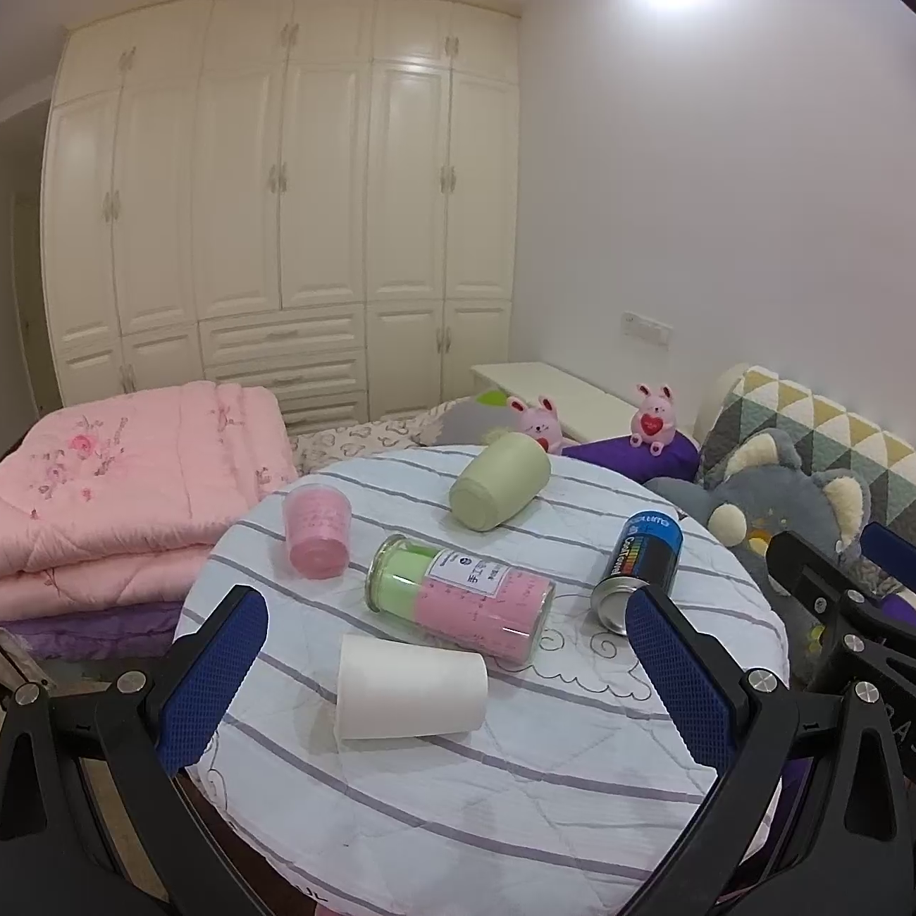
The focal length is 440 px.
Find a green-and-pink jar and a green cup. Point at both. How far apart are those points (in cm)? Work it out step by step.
Green-and-pink jar: at (461, 599), depth ≈ 28.8 cm
Green cup: at (499, 490), depth ≈ 43.0 cm
Difference across the image ≈ 8.0 cm
Depth difference = 43.0 - 28.8 = 14.2 cm
Straight-line distance = √(difference across the image² + depth difference²) = √(8.0² + 14.2²) = 16.3 cm
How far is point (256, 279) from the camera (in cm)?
167.7
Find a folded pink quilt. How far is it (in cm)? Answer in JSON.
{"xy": [101, 494], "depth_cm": 71.0}
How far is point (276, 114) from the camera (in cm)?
134.3
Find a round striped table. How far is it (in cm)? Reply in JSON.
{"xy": [524, 797], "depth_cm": 19.8}
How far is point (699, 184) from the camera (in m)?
0.997
